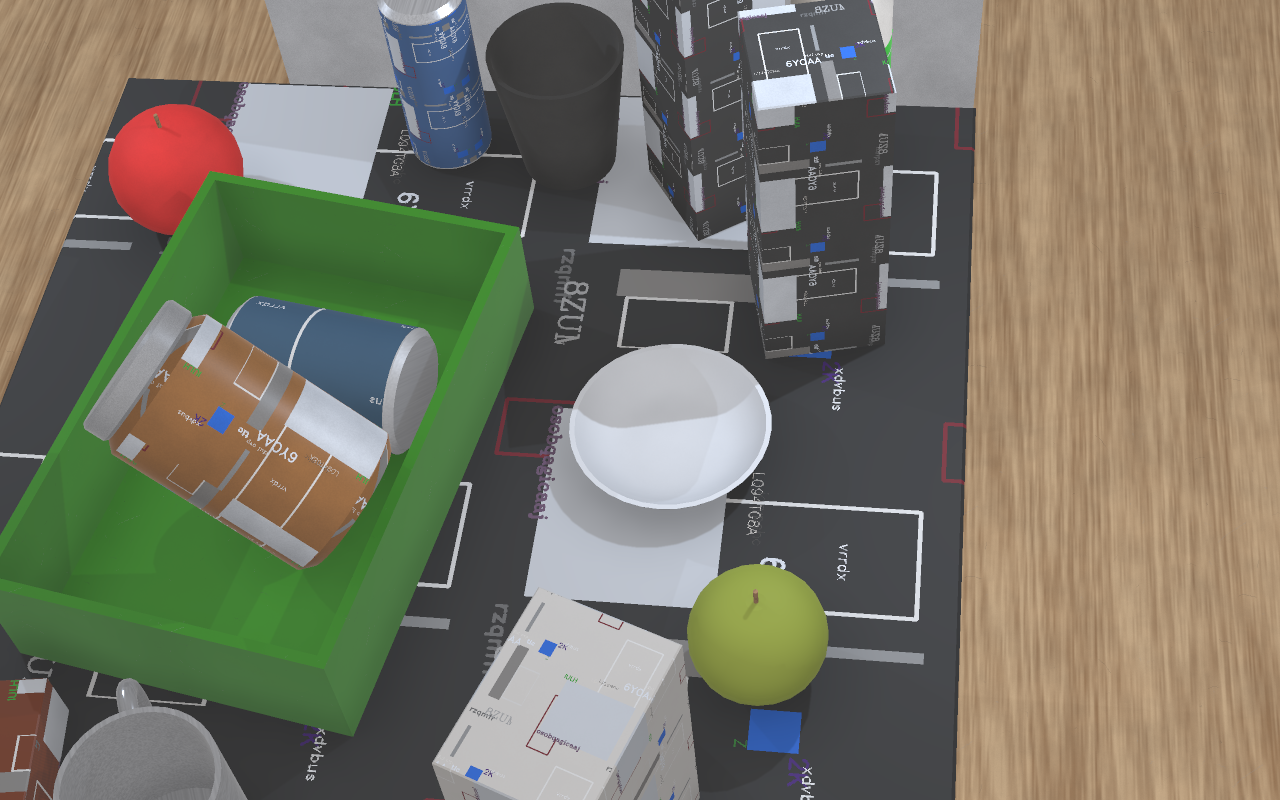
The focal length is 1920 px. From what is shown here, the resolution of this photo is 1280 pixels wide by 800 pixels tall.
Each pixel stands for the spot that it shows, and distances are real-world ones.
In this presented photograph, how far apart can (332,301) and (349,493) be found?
259 mm

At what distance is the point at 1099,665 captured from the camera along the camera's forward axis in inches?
73.13

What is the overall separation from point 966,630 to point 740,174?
0.846 meters

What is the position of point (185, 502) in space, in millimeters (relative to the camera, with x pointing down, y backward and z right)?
(59, -1110, -263)

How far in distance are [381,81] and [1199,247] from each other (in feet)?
3.216

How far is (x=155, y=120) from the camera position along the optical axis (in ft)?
3.882

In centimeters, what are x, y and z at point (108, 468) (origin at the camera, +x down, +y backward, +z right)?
(3.9, -110.4, -30.6)

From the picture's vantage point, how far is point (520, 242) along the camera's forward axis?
3.704 ft

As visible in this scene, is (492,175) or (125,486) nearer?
(125,486)

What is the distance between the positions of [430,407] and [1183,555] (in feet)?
3.630

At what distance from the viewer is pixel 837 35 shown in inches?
39.49

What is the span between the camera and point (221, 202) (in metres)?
1.175

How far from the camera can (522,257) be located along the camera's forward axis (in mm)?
1138

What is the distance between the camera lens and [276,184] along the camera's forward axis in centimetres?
115.6

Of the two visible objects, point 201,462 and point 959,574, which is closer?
point 201,462

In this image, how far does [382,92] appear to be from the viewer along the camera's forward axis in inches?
51.30

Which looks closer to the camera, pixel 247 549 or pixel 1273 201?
pixel 247 549
